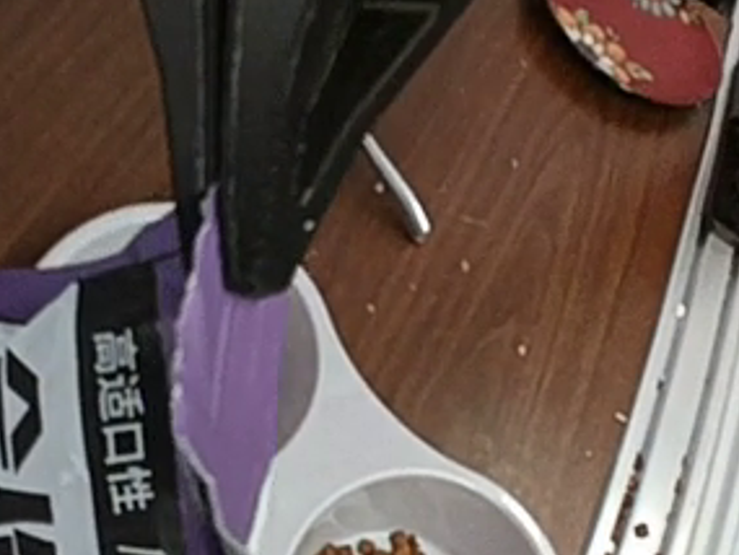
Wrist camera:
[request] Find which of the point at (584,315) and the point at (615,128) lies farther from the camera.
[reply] The point at (615,128).
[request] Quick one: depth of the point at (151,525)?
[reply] 15.7 cm.
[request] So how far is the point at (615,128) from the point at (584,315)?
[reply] 15.6 cm.
